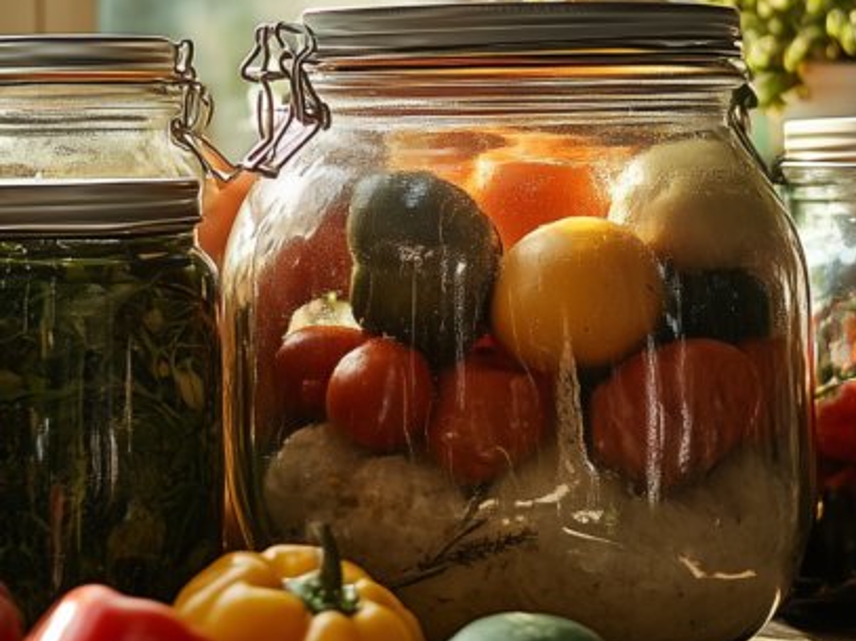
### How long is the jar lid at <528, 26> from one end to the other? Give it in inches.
5.6 inches.

